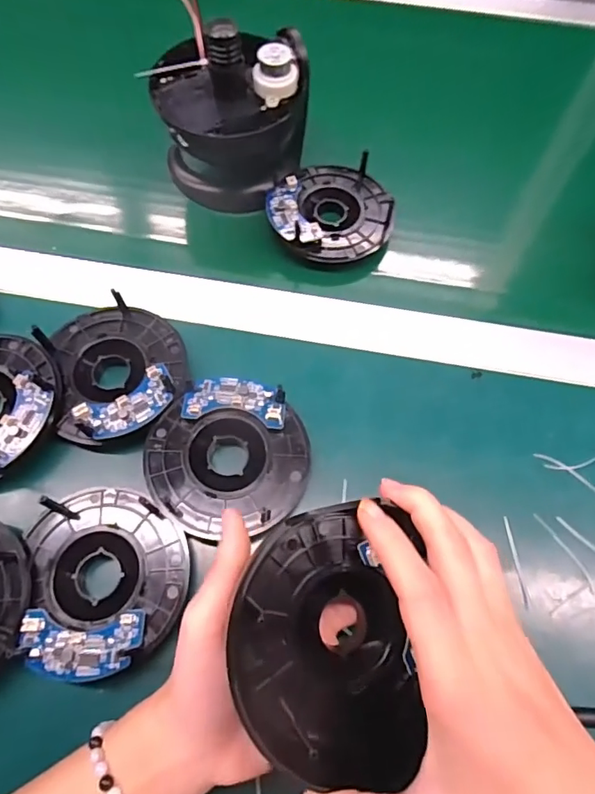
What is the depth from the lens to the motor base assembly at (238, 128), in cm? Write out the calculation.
Edge pixels: (228, 19), (228, 213)
Physical size parallel to the image plane ≈ 15.5 cm
Size in the image = 213 - 19 = 194 px
Focal length ≈ 510 px
Distance = focal length * physical size / size in the image = 510 * 15.5 / 194 = 40.7 cm
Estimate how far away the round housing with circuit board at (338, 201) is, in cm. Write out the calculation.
Edge pixels: (273, 231), (393, 197)
Physical size parallel to the image plane ≈ 10.2 cm
Size in the image = sqrt((393 - 273)^2 + (231 - 197)^2) = 125 px
Distance = focal length * physical size / size in the image = 510 * 10.2 / 125 = 41.6 cm
